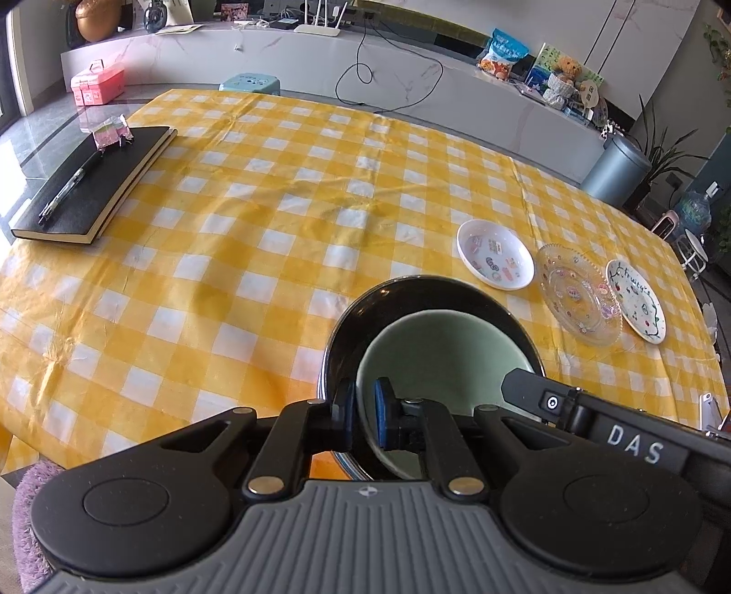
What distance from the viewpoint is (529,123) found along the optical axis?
130.1 cm

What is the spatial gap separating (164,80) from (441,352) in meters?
1.876

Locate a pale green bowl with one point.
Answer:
[448, 352]

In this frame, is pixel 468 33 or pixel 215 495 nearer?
pixel 215 495

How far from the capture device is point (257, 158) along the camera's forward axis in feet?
1.212

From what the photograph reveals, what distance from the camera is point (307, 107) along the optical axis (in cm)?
47.0

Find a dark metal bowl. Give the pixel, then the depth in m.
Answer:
(411, 286), 0.180 m

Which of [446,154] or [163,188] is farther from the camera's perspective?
[446,154]

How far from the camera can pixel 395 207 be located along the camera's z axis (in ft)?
1.211

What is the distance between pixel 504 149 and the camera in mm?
1436

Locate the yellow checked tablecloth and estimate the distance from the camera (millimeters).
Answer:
(274, 220), 320 millimeters

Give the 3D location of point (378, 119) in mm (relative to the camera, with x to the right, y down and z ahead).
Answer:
(19, -299, 490)

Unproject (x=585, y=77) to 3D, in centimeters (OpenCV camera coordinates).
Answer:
(110.8, -115.1, 116.8)

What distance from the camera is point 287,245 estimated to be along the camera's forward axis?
12.06 inches

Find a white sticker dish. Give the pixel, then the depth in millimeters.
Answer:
(496,261), 354 millimeters

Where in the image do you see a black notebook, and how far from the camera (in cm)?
(96, 183), 27.0 cm

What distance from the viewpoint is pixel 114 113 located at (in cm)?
107.0

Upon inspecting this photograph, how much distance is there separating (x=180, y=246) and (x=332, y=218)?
0.501 ft

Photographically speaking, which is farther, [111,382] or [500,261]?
[500,261]

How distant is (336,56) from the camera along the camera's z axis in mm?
1167

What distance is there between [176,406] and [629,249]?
0.690 m

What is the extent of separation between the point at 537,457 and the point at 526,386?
0.097m

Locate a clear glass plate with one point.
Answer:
(578,293)
